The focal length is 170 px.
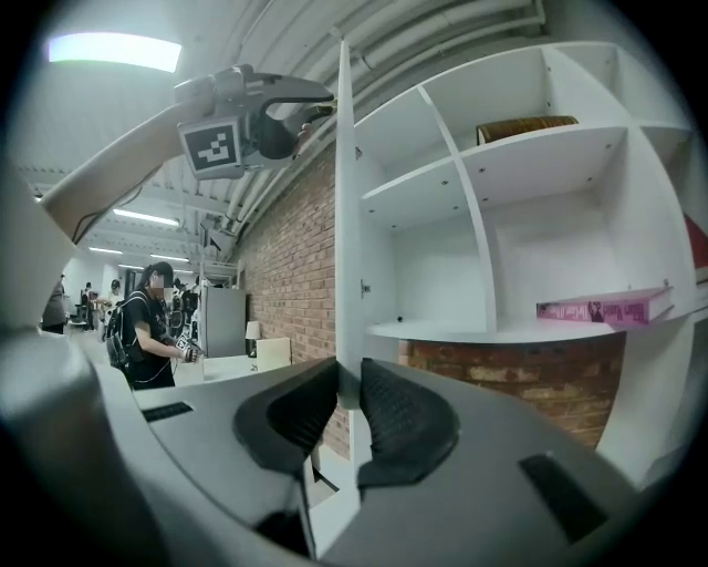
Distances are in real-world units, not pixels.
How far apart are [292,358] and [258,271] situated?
47.72 inches

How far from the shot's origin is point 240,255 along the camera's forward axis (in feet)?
9.254

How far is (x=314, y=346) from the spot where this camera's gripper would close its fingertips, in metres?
0.987

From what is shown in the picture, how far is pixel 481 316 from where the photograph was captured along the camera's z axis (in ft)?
1.260

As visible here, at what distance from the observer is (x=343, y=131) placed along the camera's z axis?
125 mm

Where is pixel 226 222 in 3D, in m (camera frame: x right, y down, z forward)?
(-1.866, -0.825, 2.115)

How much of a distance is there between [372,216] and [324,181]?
0.842 meters

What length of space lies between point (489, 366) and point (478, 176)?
528 mm

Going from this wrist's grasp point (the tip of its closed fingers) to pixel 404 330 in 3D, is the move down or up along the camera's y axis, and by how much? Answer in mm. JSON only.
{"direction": "down", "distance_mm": 43}

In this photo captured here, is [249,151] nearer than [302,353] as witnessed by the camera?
Yes

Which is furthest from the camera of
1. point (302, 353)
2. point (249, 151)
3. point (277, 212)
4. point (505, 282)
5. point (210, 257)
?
point (210, 257)

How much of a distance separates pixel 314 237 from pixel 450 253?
0.859 m

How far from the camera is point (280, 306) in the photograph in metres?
1.366

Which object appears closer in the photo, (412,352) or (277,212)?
(412,352)

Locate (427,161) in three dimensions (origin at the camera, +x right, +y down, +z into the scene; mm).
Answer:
(286, -430, 517)

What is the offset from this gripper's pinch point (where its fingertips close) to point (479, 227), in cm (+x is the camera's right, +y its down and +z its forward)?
(20.2, -12.8, 10.5)

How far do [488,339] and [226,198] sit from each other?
3220 millimetres

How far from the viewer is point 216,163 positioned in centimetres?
12.3

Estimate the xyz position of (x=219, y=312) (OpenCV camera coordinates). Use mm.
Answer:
(-1617, 444, 1740)

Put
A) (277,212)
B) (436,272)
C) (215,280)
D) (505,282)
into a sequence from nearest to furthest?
(505,282) < (436,272) < (277,212) < (215,280)

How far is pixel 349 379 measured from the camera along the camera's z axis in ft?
0.339

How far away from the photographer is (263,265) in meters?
1.776

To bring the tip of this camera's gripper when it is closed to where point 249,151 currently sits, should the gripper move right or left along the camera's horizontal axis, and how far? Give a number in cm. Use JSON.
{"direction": "left", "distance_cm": 10.1}

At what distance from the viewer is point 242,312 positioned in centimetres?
195.7

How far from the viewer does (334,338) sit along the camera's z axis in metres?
0.875

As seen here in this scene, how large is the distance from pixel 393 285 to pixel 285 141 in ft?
1.589

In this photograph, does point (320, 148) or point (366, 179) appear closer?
point (366, 179)
